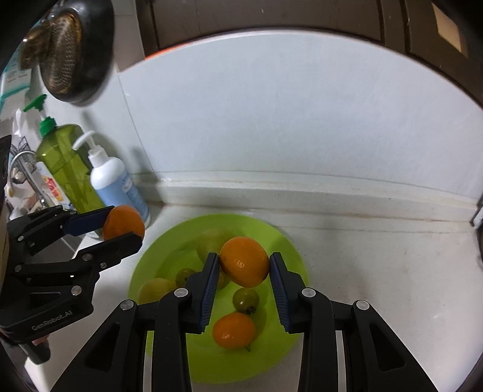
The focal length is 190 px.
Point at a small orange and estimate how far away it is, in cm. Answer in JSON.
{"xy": [244, 260], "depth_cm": 10.9}
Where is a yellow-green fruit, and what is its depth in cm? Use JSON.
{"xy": [155, 289], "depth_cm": 16.3}
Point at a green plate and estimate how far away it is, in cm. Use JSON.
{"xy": [177, 249], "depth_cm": 24.0}
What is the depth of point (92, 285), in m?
0.077
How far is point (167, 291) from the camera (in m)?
0.166
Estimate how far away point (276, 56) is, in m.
0.143
